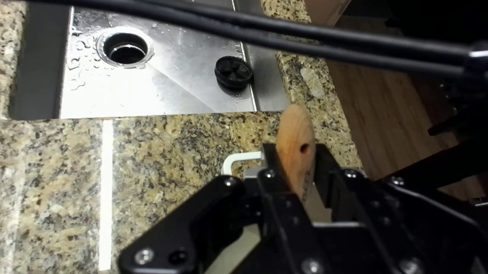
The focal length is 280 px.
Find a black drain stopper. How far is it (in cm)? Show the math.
Location: (233, 69)
Edges: (214, 72), (251, 72)
Apparent size = 251 − 214 = 37 px
Real size ≈ 8.5 cm
Depth = focal length × real size ÷ apparent size = 280 × 8.5 ÷ 37 = 64.3 cm
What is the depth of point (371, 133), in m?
1.586
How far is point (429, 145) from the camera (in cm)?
164.2
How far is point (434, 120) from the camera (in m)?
1.731
